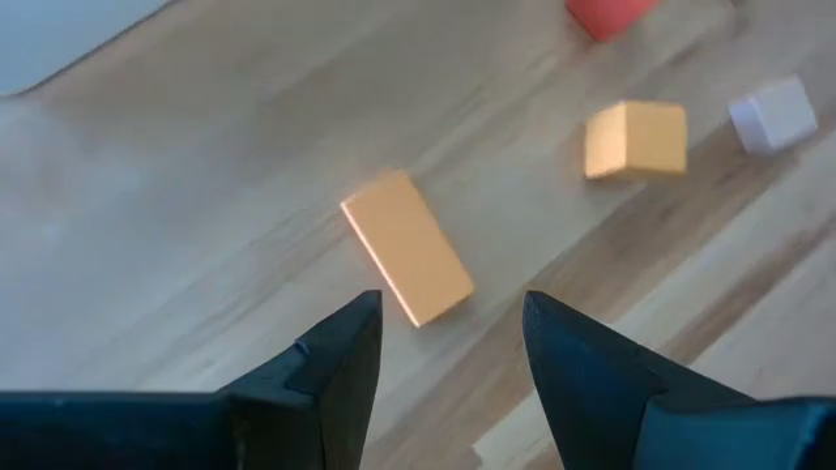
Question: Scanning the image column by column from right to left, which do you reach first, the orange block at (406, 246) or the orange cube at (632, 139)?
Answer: the orange cube

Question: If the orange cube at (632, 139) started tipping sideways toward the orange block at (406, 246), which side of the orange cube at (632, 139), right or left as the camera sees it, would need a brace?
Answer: left

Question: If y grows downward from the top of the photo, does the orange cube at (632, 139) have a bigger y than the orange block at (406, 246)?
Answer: no

